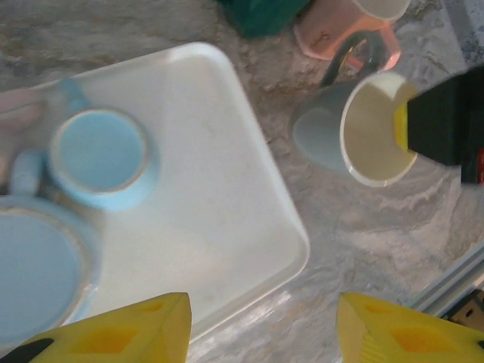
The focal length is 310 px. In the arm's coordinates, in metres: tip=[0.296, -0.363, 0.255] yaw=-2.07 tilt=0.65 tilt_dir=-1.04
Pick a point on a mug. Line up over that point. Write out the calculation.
Mug: pixel (351, 132)
Spot straight below the gripper: (178, 249)
Offset right in the image ≈ 0.132 m
Offset up in the image ≈ 0.104 m
Image right, in the arm's axes = (cos(yaw), sin(yaw)) = (cos(-2.07), sin(-2.07)) = (-0.479, -0.878)
Image up, in the arm's axes = (-sin(yaw), cos(yaw)) = (0.878, -0.479)
Move = offset right * image right + offset up * image up = 0.132 * (-0.479, -0.878) + 0.104 * (0.878, -0.479) = (0.028, -0.166) m
Target = tip + move = (0.296, -0.363) + (0.028, -0.166) = (0.324, -0.529) m
Distance to move = sqrt(0.028^2 + (-0.166)^2) = 0.168 m
Lined up before the move (within 0.02 m)? 0.168 >= 0.02, so no
